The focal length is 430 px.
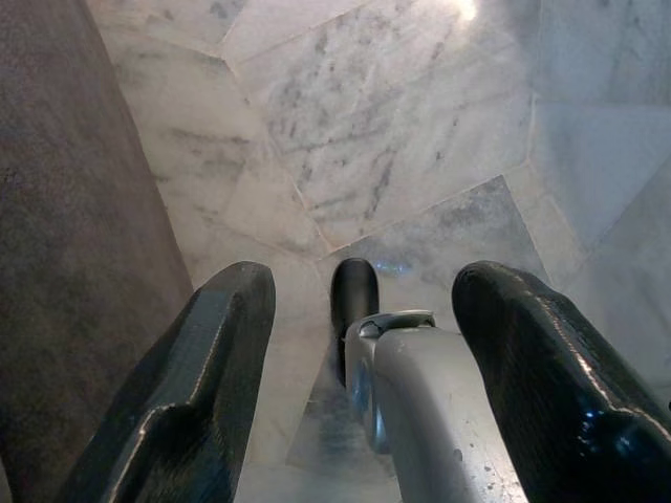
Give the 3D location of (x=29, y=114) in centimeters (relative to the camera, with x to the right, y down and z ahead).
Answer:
(-20.1, -8.8, 27.4)

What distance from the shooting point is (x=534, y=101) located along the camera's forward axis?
2.123 feet

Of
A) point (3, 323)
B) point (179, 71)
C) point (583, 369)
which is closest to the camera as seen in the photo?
point (583, 369)

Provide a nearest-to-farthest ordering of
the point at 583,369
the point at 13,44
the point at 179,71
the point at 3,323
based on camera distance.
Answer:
the point at 583,369, the point at 3,323, the point at 13,44, the point at 179,71

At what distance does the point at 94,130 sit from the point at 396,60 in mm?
446

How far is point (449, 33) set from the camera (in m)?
0.64

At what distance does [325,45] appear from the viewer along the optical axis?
0.64 meters

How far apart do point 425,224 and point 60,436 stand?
0.53 metres

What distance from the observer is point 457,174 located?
64.9cm

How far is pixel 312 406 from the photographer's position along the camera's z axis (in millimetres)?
655

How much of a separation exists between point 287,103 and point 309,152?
0.264 feet

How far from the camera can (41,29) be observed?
33.0cm

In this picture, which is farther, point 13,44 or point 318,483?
point 318,483

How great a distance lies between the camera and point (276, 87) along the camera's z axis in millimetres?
638

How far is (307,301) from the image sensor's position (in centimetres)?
65.1

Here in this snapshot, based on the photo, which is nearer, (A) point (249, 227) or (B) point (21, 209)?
(B) point (21, 209)

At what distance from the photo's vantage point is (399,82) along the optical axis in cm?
64.2

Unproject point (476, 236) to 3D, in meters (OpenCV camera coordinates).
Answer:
(0.209, -0.022, 0.652)

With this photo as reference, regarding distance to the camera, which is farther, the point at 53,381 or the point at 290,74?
the point at 290,74

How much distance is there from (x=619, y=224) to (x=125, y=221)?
682 mm

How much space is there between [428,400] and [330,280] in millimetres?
463

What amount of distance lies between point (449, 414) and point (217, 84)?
23.67 inches

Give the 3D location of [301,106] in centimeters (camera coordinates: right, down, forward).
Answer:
(-5.8, -21.7, 64.0)
